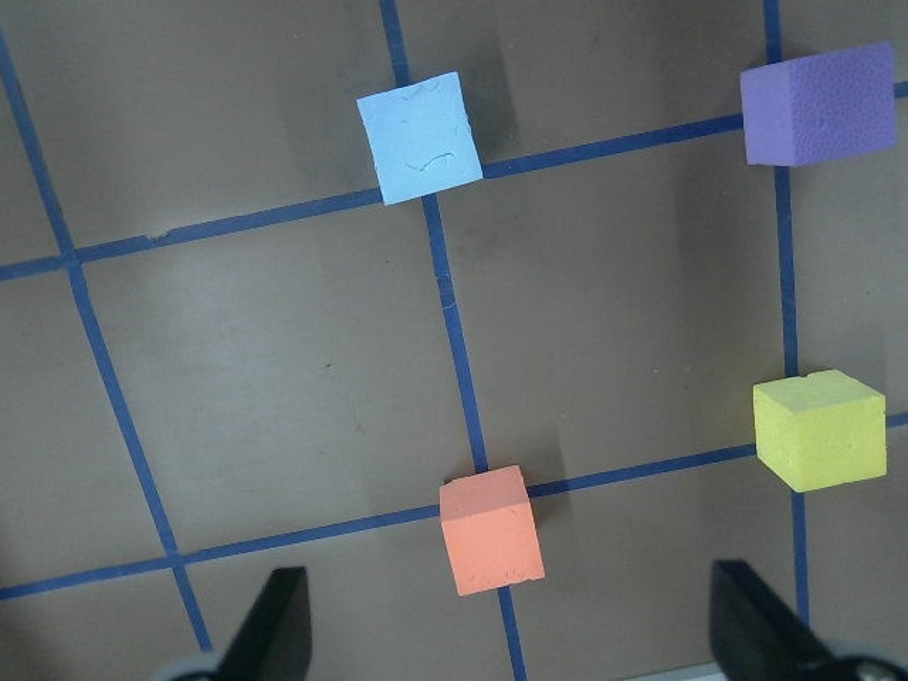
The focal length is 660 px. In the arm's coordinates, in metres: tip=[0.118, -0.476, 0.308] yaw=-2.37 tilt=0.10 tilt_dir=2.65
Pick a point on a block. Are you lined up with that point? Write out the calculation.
Block: pixel (825, 107)
Spot straight below the gripper: (460, 331)
Error right in the image ≈ 0.207 m
Error up in the image ≈ 0.139 m
Image right, in the arm's axes = (cos(yaw), sin(yaw)) = (cos(-2.37), sin(-2.37)) = (-0.717, -0.697)
Image up, in the arm's axes = (-sin(yaw), cos(yaw)) = (0.697, -0.717)
Move = error right × image right + error up × image up = 0.207 × (-0.717, -0.697) + 0.139 × (0.697, -0.717) = (-0.052, -0.244) m
Goal = tip + move = (0.118, -0.476) + (-0.052, -0.244) = (0.066, -0.720) m
Length of the move = √((-0.052)² + (-0.244)²) = 0.249 m
Lined up (within 0.02 m)? 0.249 ≥ 0.02, so no
